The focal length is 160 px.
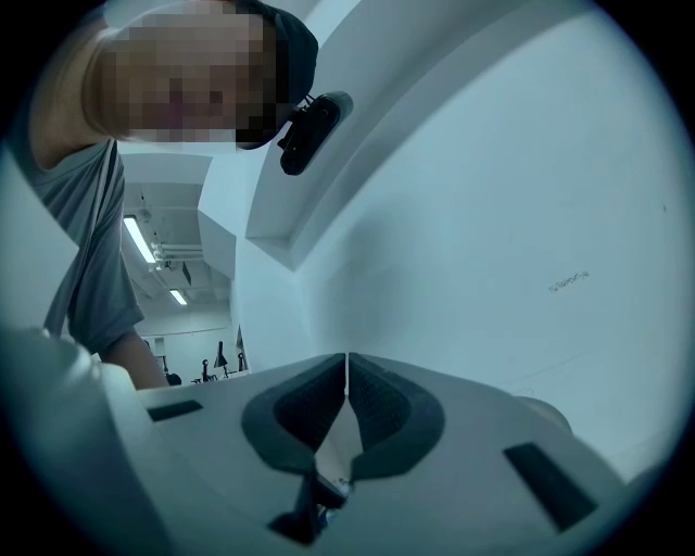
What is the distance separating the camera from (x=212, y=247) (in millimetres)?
588

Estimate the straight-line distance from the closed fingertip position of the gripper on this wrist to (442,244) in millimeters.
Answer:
191

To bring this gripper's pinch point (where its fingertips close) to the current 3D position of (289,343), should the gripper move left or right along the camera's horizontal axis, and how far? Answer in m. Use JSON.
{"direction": "left", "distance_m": 0.172}

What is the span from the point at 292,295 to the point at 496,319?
52.9 cm

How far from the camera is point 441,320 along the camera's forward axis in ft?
0.681

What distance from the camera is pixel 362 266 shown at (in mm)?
320

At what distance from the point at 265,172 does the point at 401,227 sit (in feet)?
1.119

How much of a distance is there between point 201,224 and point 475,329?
84.9cm

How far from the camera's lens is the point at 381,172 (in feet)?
0.873

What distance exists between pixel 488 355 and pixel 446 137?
0.994ft

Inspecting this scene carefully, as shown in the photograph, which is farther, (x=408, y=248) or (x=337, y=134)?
(x=337, y=134)

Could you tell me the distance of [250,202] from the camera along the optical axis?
0.418 metres

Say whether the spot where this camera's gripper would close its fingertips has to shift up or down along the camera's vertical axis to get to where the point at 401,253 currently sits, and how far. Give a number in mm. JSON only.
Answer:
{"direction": "up", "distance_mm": 90}

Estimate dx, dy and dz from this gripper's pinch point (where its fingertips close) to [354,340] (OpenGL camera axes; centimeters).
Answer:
(2.0, -8.9, -24.2)

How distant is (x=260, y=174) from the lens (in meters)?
0.329

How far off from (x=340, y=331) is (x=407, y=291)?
0.209 meters

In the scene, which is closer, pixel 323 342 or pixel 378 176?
pixel 378 176

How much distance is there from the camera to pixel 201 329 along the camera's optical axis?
392.2cm

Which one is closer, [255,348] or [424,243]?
[424,243]

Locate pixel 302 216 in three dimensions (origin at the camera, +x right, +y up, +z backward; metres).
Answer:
(-0.150, 0.195, -0.504)

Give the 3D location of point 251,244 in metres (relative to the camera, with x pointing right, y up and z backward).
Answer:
(-0.340, 0.111, -0.520)

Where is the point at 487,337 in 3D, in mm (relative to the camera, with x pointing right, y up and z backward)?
(172, -75, -161)

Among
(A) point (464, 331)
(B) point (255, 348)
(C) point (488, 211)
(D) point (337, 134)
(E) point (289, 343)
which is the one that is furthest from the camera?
(E) point (289, 343)

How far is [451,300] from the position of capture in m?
0.197

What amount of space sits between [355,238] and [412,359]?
0.818 ft

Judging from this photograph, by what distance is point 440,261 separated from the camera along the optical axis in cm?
20.6

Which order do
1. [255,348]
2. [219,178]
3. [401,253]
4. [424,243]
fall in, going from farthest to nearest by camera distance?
[219,178] > [255,348] > [401,253] > [424,243]
